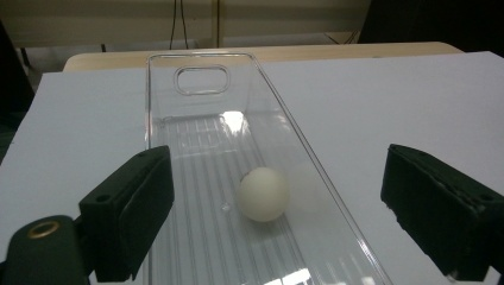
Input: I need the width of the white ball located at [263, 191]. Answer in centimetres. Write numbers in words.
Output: four centimetres
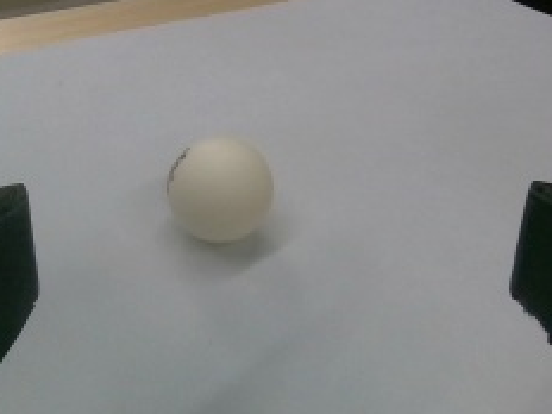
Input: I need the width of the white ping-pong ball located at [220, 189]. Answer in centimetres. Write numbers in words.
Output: four centimetres
